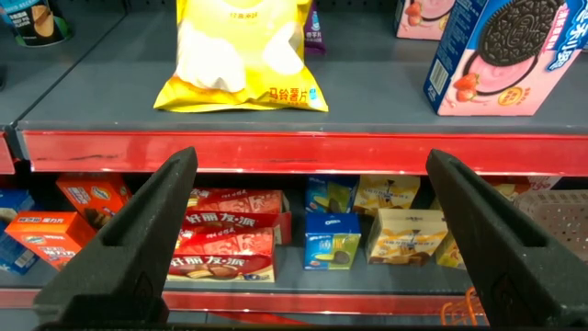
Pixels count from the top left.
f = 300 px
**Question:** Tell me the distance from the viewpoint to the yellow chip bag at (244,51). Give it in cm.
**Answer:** Somewhere near 26.2 centimetres.

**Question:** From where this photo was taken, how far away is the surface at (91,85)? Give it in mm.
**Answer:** Roughly 335 millimetres from the viewpoint.

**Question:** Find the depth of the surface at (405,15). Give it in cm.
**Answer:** Close to 39.9 centimetres.

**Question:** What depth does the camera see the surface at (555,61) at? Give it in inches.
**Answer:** Somewhere near 9.9 inches.

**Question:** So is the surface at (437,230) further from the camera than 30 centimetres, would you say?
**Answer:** yes

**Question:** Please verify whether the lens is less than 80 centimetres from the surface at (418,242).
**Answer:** yes

